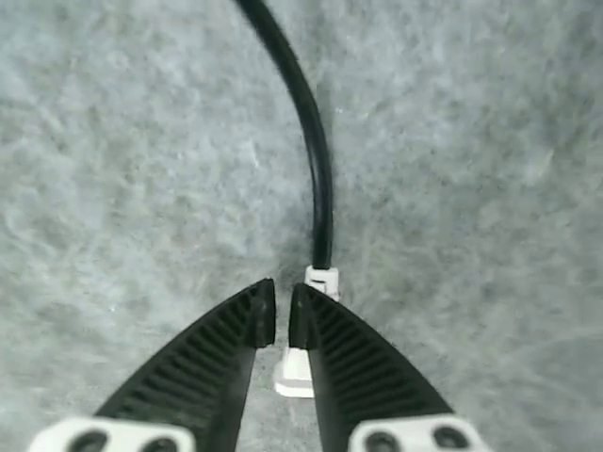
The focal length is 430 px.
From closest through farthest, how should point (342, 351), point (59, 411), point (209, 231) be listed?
point (342, 351) < point (209, 231) < point (59, 411)

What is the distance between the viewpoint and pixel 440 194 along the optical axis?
4.64 inches

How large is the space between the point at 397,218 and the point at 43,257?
10.3 cm

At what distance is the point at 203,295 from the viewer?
0.428ft

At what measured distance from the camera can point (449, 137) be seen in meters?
0.11

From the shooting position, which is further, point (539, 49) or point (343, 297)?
point (343, 297)

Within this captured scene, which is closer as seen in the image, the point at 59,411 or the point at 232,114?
the point at 232,114

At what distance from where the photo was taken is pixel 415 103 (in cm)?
10.9

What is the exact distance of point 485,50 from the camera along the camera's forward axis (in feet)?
0.34

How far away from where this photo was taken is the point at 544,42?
0.10 m

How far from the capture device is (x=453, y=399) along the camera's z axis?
145 mm

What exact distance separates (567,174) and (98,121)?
4.92 inches

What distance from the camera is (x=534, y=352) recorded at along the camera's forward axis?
137mm

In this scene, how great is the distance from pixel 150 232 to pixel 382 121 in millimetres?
71

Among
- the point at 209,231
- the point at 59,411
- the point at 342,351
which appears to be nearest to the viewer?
the point at 342,351

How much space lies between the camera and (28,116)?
11.1 centimetres

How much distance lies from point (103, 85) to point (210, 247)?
51 mm

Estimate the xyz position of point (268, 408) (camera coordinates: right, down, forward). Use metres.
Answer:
(-0.010, 0.064, 0.147)

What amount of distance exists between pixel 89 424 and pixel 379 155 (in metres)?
0.09

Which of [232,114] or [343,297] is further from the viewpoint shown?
[343,297]

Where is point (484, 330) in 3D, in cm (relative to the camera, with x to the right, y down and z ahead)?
(5.9, 3.4, 13.4)

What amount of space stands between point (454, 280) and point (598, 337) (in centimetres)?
5.3

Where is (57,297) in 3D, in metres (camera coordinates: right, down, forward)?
(-0.073, 0.023, 0.131)
